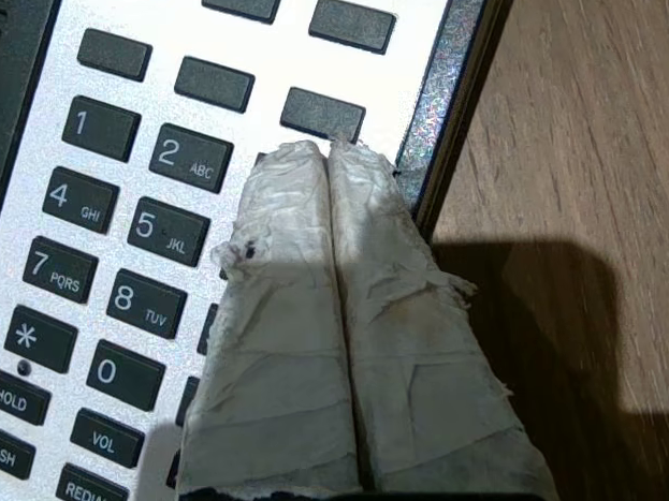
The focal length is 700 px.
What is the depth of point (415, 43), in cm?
11.8
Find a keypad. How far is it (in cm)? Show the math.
Position in the image: (191, 156)
Endpoints: (155, 145), (225, 169)
Span in pixels = √((225 − 155)² + (169 − 145)²) = 74 px
Real span ≈ 1.4 cm
Distance = focal length × real span / span in pixels = 700 × 1.4 / 74 = 13.2 cm
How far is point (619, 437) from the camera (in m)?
0.15
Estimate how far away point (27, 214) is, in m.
0.14
